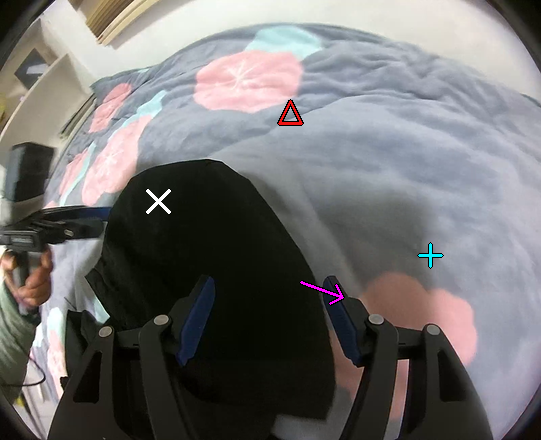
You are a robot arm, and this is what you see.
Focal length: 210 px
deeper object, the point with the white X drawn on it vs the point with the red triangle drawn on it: The point with the red triangle drawn on it
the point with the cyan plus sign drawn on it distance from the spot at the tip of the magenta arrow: 11.8 centimetres
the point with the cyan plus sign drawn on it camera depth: 14.2 centimetres
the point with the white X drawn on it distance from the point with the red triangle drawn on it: 19.5 centimetres
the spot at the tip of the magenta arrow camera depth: 9.2 centimetres
